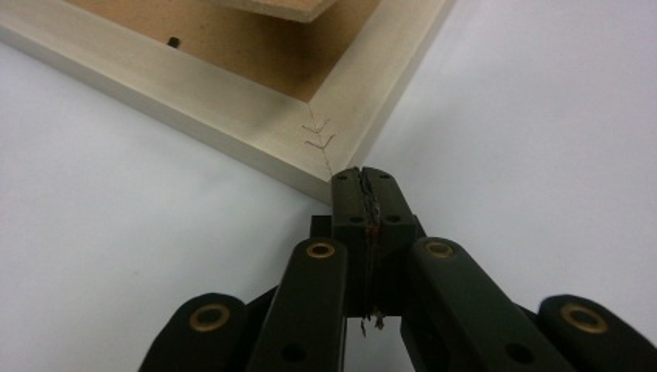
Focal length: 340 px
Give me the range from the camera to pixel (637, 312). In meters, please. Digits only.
0.101
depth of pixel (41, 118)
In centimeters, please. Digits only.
14.1
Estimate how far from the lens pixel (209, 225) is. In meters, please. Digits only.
0.117
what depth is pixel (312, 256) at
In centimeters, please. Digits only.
7.0
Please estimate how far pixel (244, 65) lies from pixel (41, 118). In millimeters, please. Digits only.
90
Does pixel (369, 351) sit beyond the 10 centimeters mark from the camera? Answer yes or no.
no
